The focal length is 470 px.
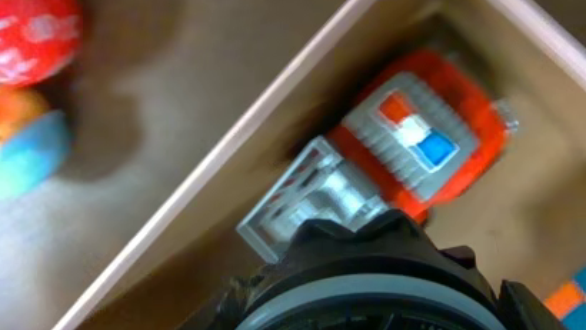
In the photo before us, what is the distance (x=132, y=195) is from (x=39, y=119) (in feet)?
0.207

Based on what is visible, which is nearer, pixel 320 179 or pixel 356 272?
pixel 356 272

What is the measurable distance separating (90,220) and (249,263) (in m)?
0.105

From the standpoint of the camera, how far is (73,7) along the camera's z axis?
26.7 cm

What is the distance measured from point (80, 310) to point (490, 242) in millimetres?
179

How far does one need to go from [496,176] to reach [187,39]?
182 millimetres

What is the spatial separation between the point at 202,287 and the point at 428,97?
0.556 feet

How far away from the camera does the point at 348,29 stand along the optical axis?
143 millimetres

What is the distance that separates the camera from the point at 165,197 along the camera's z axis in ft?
0.907

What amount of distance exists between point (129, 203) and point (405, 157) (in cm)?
18.6

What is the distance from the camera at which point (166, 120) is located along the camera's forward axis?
27.4 cm

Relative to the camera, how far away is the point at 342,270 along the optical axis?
77 millimetres

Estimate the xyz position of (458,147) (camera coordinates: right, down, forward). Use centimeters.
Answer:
(5.6, -0.6, 15.0)

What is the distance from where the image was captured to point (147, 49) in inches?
10.85

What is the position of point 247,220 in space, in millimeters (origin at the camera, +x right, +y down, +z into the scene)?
(-15, 20, 170)

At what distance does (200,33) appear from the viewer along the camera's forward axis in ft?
0.867

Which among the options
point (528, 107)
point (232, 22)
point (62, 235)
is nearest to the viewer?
point (528, 107)

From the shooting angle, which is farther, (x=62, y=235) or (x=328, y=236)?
(x=62, y=235)

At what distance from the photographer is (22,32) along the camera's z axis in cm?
24.6

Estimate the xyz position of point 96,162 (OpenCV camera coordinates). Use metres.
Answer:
(-0.114, -0.002, 0.290)

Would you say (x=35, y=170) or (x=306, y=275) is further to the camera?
(x=35, y=170)

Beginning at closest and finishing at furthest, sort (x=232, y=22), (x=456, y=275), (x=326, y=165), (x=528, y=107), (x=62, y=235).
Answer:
1. (x=456, y=275)
2. (x=326, y=165)
3. (x=528, y=107)
4. (x=232, y=22)
5. (x=62, y=235)

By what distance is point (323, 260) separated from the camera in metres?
0.080
